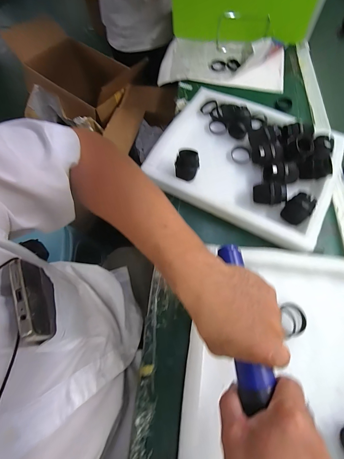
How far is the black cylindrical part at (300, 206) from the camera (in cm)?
44.4
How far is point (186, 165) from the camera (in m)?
0.460
